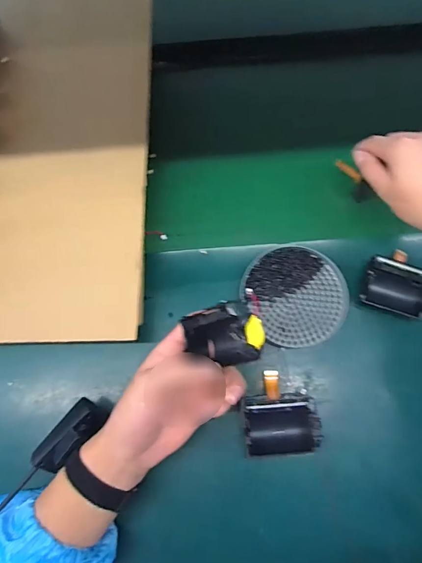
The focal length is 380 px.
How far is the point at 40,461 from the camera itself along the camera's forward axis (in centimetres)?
35.3

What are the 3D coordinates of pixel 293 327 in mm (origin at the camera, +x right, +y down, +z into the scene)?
(91, 51, 417)

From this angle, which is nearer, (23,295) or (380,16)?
(23,295)

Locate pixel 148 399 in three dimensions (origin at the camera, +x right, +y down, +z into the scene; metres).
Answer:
(-0.051, 0.097, 0.312)

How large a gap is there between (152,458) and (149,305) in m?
0.163

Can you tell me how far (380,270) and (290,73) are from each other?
1.749ft

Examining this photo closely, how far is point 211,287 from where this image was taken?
0.450 metres

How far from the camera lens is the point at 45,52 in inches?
20.10

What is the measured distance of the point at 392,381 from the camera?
1.351 feet

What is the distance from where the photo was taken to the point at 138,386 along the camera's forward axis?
1.016 ft

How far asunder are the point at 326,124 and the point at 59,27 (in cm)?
49.4

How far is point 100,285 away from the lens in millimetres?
536

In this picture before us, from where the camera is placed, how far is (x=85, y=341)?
0.525 metres

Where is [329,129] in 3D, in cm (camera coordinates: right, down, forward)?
(23.4, -29.9, 74.8)

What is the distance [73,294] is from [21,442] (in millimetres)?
196

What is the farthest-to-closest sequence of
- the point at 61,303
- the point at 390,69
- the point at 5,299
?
the point at 390,69 > the point at 61,303 > the point at 5,299

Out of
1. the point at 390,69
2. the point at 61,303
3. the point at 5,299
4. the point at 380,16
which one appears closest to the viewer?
the point at 5,299

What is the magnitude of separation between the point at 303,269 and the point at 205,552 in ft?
1.059

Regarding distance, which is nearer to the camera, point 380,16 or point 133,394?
point 133,394

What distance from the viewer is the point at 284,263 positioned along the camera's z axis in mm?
432

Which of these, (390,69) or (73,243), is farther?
(390,69)

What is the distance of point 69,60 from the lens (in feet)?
1.702

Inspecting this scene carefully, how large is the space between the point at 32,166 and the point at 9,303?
17.6 cm
